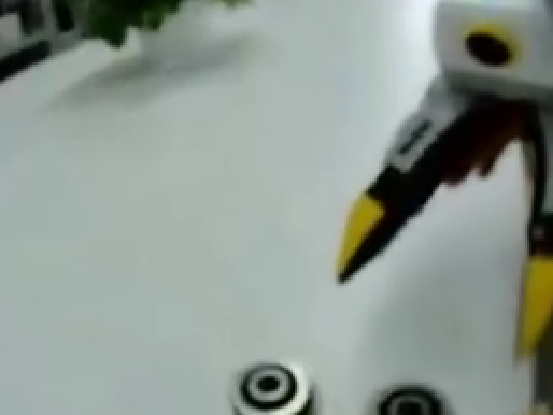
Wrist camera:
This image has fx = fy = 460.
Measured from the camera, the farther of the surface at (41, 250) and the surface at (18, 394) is the surface at (41, 250).
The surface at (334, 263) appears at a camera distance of 33 cm.
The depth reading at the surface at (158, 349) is 28 cm.
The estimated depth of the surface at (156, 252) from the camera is 36 cm.
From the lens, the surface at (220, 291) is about 32 cm away.
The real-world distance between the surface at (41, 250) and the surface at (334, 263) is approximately 26 cm.
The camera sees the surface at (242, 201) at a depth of 41 cm.
